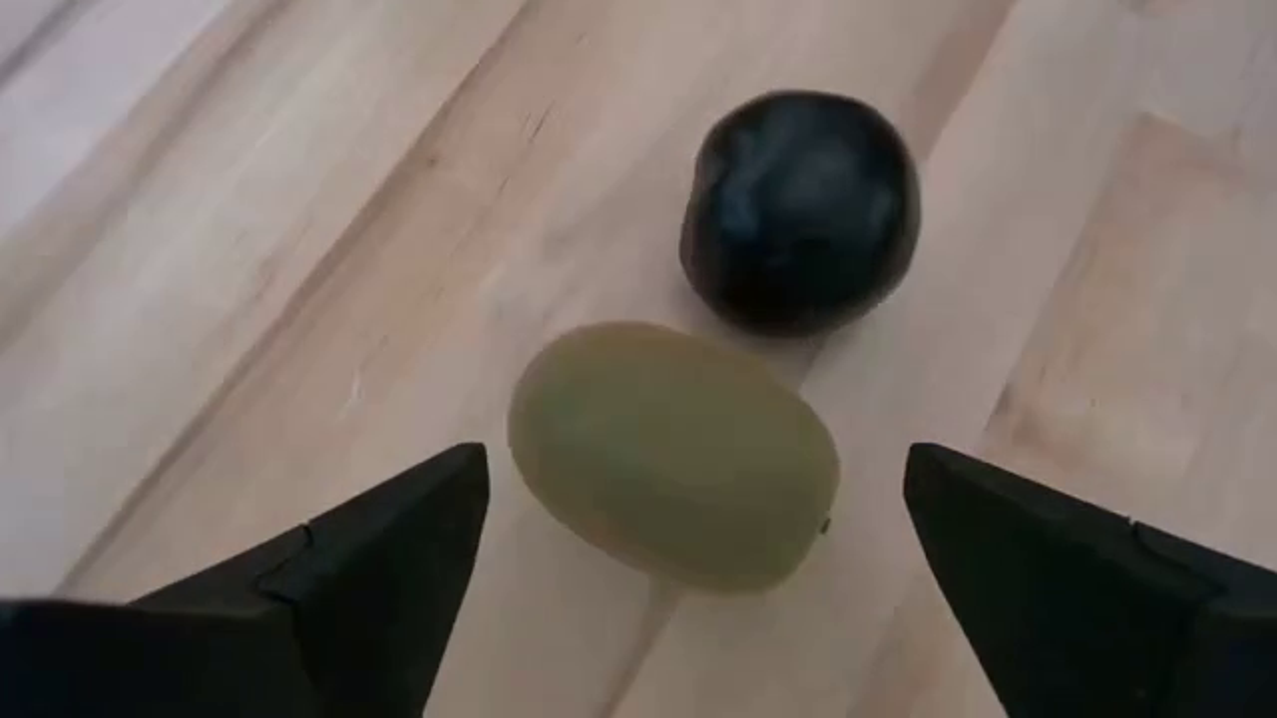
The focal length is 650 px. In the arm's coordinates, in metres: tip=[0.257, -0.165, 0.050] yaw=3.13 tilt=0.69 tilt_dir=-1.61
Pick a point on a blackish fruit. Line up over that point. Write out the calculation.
Blackish fruit: at (801, 210)
Going straight down, the gripper lands at: (697, 488)
Gap right in the picture ≈ 0.023 m
Gap up in the picture ≈ 0.057 m
Picture right, in the arm's axes = (cos(yaw), sin(yaw)) = (cos(3.13), sin(3.13)) = (-1.000, 0.012)
Picture up, in the arm's axes = (-sin(yaw), cos(yaw)) = (-0.012, -1.000)
Move = gap right × picture right + gap up × picture up = 0.023 × (-1.000, 0.012) + 0.057 × (-0.012, -1.000) = (-0.024, -0.057) m
Goal = tip + move = (0.257, -0.165) + (-0.024, -0.057) = (0.233, -0.222) m
Length of the move = √((-0.024)² + (-0.057)²) = 0.062 m
Already lined up (within 0.02 m)? 0.062 ≥ 0.02, so no
